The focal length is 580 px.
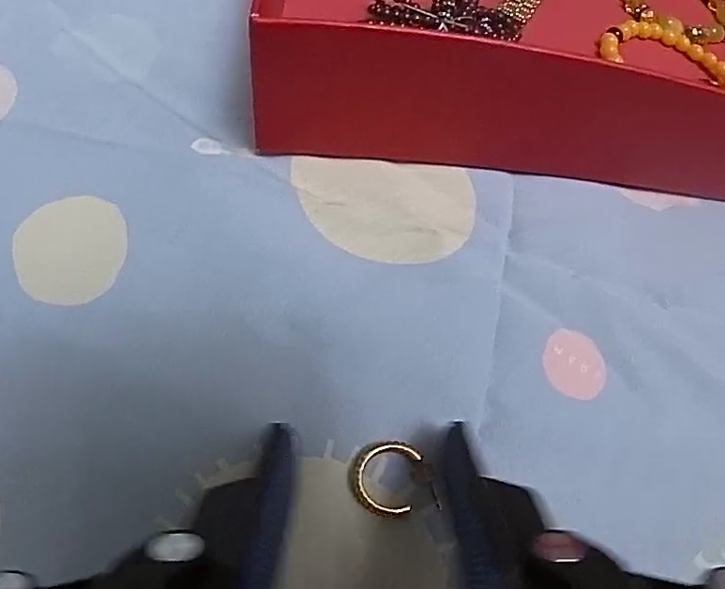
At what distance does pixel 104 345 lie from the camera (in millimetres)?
130

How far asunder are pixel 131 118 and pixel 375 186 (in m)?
0.077

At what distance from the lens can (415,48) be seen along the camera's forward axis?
12.4 cm

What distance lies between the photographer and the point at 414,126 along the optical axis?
0.488 ft

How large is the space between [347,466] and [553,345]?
62 mm

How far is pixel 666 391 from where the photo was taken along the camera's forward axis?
0.143 meters

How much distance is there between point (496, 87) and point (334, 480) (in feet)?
0.332

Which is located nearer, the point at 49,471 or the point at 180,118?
the point at 49,471

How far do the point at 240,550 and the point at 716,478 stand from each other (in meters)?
0.128

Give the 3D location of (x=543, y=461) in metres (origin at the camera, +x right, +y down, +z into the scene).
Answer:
(0.044, 0.041, 0.131)

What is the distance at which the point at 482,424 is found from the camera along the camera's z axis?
5.26 inches

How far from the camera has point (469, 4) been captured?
0.192 metres

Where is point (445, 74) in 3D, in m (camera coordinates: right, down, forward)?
(0.020, -0.053, 0.131)

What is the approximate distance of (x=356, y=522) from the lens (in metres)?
0.120

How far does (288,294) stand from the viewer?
14.2 centimetres

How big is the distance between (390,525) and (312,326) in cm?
5.1

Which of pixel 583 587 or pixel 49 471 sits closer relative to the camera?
pixel 583 587

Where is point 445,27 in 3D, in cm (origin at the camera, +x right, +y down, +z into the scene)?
(2.9, -9.2, 18.4)

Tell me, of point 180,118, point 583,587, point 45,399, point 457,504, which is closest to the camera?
point 583,587

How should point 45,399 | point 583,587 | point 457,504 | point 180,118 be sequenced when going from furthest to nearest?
1. point 180,118
2. point 45,399
3. point 457,504
4. point 583,587

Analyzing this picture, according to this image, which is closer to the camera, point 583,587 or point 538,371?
point 583,587

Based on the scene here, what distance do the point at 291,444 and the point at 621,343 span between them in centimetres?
9.2

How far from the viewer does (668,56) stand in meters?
0.210
